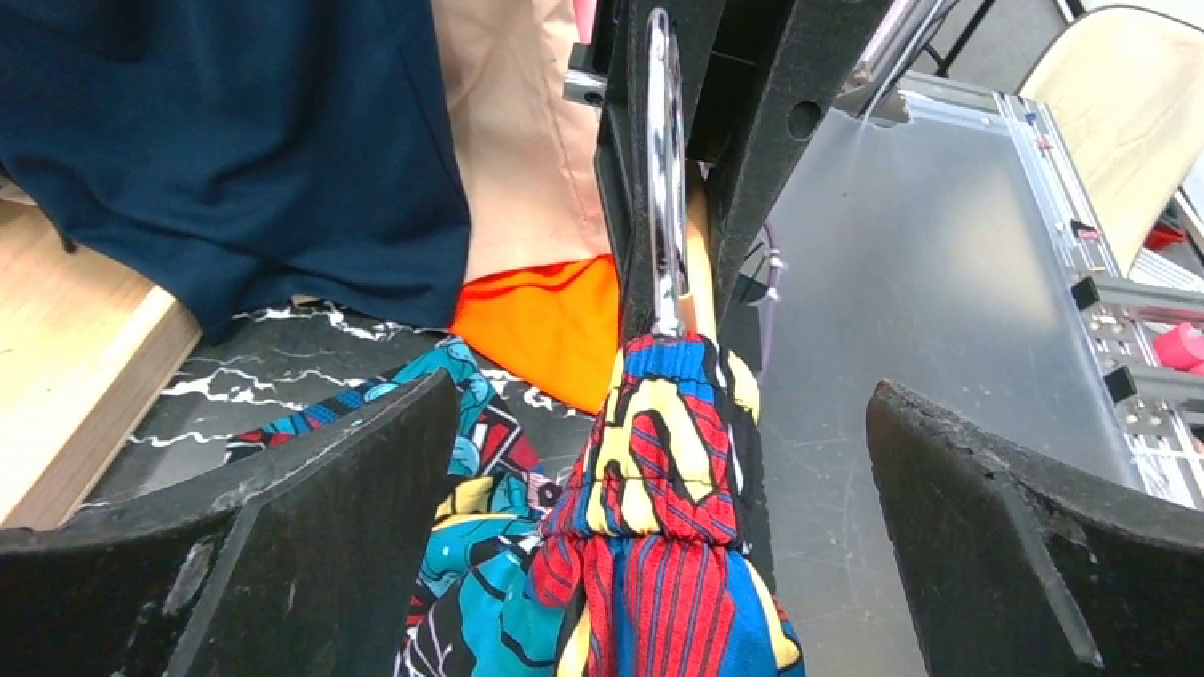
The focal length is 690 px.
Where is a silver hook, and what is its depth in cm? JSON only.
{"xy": [666, 184], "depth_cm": 15.7}
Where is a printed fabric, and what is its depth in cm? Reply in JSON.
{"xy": [591, 584], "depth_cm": 12.3}
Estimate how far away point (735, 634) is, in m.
0.11
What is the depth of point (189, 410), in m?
0.45
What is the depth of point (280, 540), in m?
0.08
